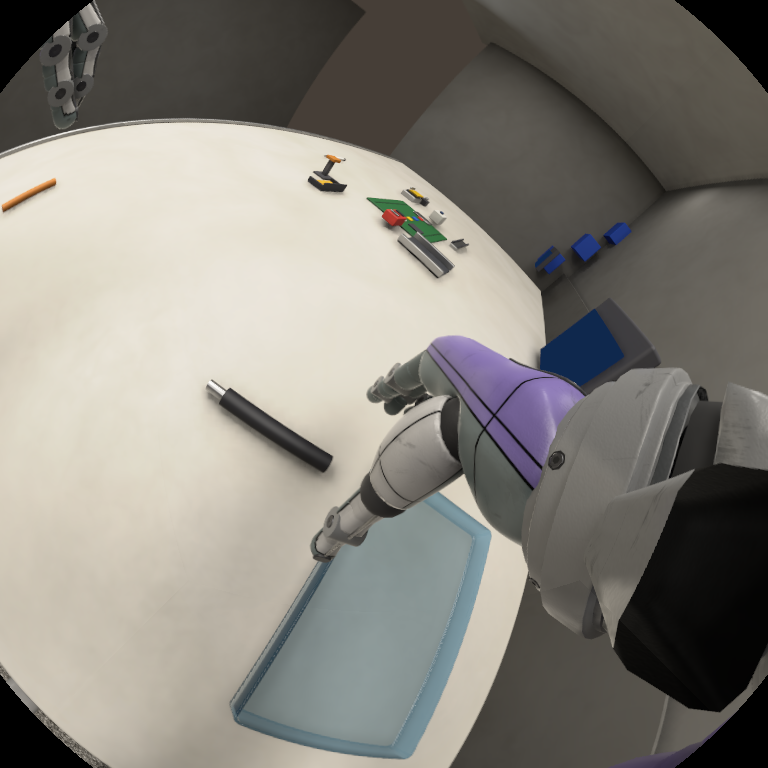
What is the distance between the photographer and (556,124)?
2028 mm

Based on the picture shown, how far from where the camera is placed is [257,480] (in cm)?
23.5

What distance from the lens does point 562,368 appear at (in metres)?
0.65

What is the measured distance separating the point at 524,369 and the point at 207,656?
0.932 feet

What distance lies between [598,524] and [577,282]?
3.49 metres

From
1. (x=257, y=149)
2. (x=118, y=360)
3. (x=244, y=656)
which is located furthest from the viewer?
(x=257, y=149)

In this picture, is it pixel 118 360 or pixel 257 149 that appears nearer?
pixel 118 360

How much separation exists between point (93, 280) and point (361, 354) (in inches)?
14.89

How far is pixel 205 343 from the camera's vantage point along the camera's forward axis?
269 millimetres

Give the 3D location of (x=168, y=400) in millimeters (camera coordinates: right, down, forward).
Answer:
(-200, 15, 218)

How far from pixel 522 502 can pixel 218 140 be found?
1012 mm

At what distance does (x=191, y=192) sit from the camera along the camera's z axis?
0.37 m

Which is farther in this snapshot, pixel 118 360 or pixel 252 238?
pixel 252 238

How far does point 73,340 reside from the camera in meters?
0.17

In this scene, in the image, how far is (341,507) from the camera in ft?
0.41

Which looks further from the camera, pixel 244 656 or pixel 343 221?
pixel 343 221

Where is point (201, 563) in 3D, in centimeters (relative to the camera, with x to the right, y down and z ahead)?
(-14.5, 14.3, 16.8)

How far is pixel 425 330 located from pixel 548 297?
3045 mm

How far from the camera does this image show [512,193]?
2815 mm

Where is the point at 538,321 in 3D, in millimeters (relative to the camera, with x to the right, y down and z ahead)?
(716, -290, 1194)

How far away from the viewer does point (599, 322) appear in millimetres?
632

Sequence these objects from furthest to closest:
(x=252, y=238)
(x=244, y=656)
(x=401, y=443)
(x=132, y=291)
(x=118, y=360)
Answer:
(x=252, y=238) > (x=132, y=291) > (x=118, y=360) > (x=244, y=656) > (x=401, y=443)

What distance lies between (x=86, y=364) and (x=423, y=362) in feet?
1.01
